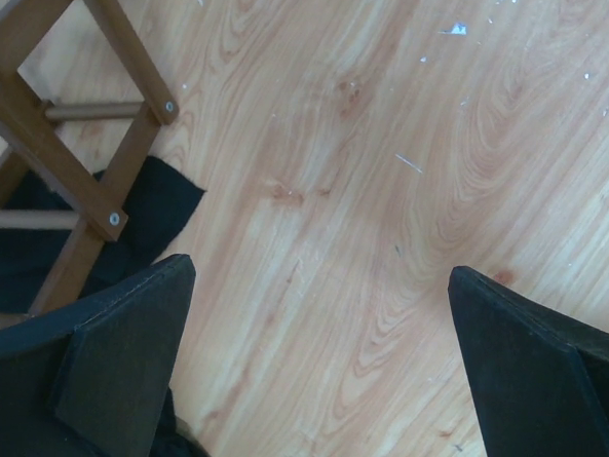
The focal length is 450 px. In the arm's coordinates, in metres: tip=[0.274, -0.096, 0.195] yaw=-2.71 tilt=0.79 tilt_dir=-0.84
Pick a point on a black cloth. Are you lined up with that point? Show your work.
Black cloth: at (4, 272)
Going straight down, the gripper lands at: (394, 210)
Error right in the image ≈ -0.290 m
Error up in the image ≈ -0.056 m
Image right, in the arm's axes = (cos(yaw), sin(yaw)) = (cos(-2.71), sin(-2.71)) = (-0.908, -0.418)
Image up, in the arm's axes = (-sin(yaw), cos(yaw)) = (0.418, -0.908)
Move = error right × image right + error up × image up = -0.290 × (-0.908, -0.418) + (-0.056) × (0.418, -0.908) = (0.240, 0.172) m
Target = tip + move = (0.274, -0.096) + (0.240, 0.172) = (0.514, 0.076) m
Length of the move = √(0.240² + 0.172²) = 0.295 m
Lined up (within 0.02 m)? 0.295 ≥ 0.02, so no
